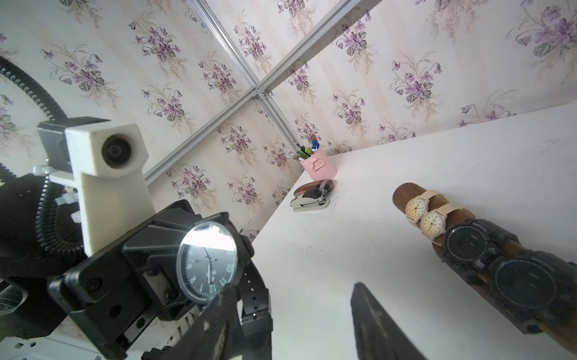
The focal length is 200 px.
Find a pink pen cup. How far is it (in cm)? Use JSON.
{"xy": [319, 166], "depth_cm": 68.6}
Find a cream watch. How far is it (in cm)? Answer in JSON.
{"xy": [417, 206], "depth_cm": 31.1}
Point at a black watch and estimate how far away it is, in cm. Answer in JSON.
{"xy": [473, 239], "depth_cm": 22.7}
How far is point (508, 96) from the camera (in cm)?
44.6
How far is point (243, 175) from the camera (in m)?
0.828
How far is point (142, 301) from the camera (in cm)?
14.3
